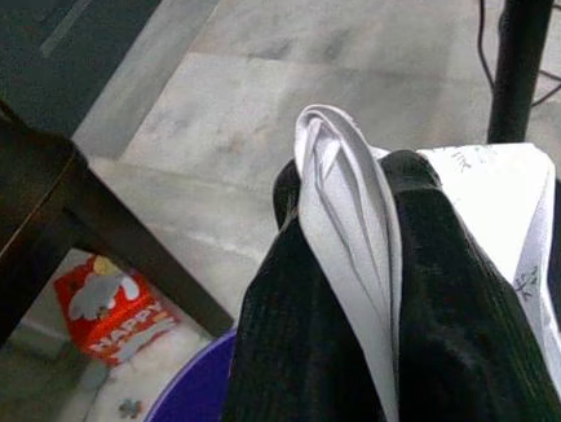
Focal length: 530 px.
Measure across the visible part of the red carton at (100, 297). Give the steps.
True size ≈ 14.2 cm
Edge pixels: (78, 265), (137, 348)
Apparent size = √((137 - 78)² + (348 - 265)²) = 102 px
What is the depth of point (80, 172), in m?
0.404
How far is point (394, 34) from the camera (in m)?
0.992
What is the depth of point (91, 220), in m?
0.436
